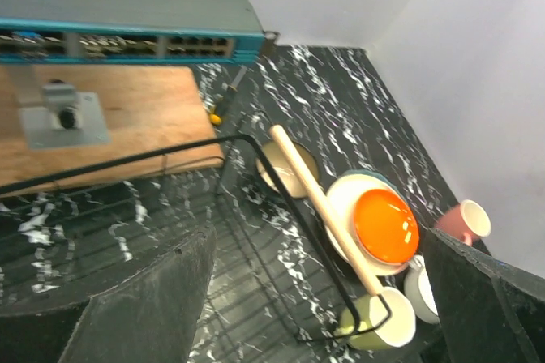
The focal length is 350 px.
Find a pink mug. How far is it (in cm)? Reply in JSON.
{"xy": [462, 223], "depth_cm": 72.4}
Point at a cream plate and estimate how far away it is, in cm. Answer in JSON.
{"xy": [352, 185], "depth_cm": 70.6}
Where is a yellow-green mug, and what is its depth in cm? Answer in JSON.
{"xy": [393, 336], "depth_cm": 50.1}
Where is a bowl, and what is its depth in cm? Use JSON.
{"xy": [386, 225], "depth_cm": 68.6}
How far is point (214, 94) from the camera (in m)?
0.698
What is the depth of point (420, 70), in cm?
94.9
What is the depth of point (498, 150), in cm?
82.8
